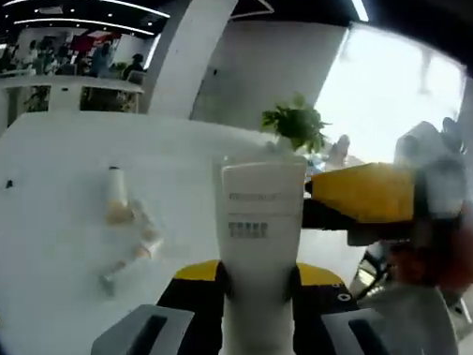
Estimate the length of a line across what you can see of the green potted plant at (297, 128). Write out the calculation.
Physical size ~ 33.8 cm
Edge pixels: (276, 105), (317, 151)
Apparent size = sqrt((317 - 276)**2 + (151 - 105)**2) = 62 px
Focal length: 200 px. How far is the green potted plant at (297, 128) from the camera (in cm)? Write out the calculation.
Depth = focal length * physical size / apparent size = 200 * 33.8 / 62 = 109.0 cm
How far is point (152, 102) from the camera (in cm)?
226.0
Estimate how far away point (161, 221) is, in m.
0.329
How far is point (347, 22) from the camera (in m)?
1.918
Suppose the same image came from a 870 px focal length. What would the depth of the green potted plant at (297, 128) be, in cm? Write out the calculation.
Depth = focal length * physical size / apparent size = 870 * 33.8 / 62 = 474.3 cm
